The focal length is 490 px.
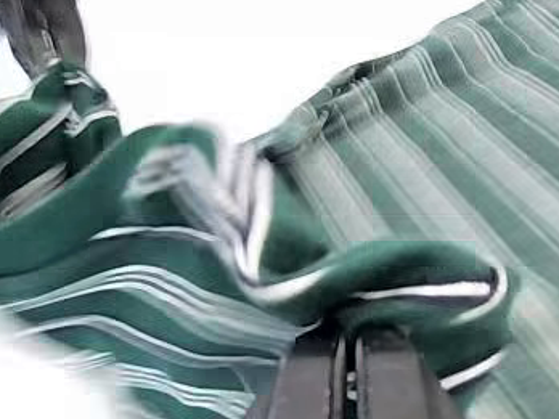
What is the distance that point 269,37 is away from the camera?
46.6 centimetres

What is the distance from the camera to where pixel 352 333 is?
8.8 cm

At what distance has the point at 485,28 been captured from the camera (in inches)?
13.94

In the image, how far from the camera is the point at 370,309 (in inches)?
3.52

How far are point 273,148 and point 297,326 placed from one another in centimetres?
25.9

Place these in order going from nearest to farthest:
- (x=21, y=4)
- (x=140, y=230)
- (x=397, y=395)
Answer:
(x=397, y=395)
(x=140, y=230)
(x=21, y=4)

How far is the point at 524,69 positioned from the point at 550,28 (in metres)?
0.044

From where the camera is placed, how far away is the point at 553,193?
24.5cm

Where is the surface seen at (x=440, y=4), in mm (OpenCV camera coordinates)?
(128, -161, 392)

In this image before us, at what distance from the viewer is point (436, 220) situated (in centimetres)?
26.3

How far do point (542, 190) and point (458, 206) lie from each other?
0.046 meters

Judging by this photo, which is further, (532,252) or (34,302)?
(532,252)

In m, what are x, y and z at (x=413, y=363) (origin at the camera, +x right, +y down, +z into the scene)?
(0.020, 0.024, 0.071)

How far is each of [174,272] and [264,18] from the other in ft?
1.379

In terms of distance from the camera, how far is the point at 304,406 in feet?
0.219

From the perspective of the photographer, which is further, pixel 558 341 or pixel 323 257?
pixel 558 341

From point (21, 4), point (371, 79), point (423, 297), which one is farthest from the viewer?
point (371, 79)

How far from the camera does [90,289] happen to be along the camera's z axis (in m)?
0.139

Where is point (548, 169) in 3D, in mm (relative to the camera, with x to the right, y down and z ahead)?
(151, -24, 258)

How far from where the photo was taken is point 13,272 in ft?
0.474

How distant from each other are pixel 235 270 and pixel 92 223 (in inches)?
2.14

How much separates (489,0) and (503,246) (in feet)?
0.749
